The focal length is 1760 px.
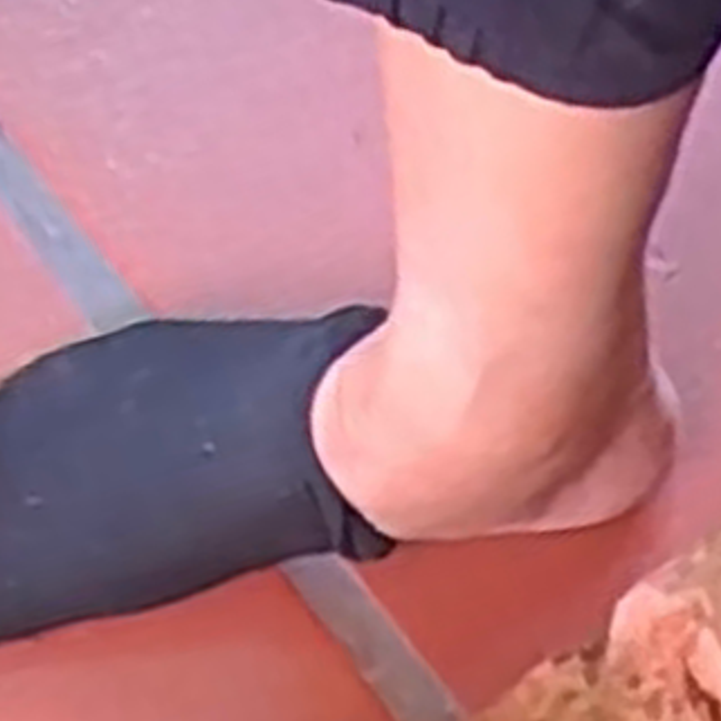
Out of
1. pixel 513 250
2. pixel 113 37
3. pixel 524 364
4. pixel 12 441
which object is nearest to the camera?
pixel 513 250

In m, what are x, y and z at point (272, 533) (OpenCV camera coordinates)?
(-0.025, 0.050, 0.506)

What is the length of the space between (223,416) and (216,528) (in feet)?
0.105

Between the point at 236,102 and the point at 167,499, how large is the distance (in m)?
0.160

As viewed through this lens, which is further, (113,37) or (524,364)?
(113,37)

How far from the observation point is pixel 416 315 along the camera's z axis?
453 mm

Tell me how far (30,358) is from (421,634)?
151 millimetres

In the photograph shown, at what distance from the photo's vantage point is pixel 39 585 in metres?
0.504

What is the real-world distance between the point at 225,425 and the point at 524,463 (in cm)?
8.5

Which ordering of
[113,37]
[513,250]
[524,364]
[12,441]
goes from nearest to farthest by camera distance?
[513,250] → [524,364] → [12,441] → [113,37]

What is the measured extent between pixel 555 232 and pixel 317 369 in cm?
12.6

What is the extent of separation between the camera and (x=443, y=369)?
45.7 centimetres

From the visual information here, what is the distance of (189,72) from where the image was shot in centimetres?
60.0

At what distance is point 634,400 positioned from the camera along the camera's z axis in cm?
50.0

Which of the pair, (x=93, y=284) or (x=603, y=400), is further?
(x=93, y=284)

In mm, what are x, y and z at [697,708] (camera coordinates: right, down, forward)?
(47, 48, 251)

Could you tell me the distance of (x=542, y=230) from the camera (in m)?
0.395

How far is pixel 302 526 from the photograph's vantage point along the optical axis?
504mm

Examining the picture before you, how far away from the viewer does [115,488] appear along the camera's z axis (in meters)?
0.504

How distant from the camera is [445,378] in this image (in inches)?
18.09

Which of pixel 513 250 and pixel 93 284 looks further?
pixel 93 284

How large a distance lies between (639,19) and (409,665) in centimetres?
27.5

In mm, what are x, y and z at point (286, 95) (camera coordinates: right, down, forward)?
(-25, -91, 598)
